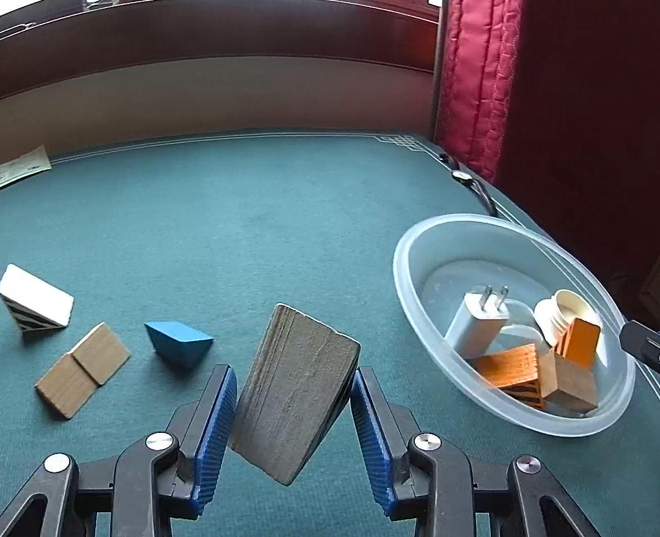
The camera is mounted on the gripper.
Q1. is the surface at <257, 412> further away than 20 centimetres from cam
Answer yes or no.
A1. no

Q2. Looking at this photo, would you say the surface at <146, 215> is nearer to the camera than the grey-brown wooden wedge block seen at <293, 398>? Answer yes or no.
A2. no

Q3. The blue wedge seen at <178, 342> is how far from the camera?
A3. 6.9 inches.

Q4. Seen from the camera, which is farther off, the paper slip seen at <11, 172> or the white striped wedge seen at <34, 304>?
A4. The paper slip, by depth.

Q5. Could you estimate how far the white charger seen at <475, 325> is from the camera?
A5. Roughly 8.0 inches.

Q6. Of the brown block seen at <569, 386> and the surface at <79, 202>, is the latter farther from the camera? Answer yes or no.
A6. yes

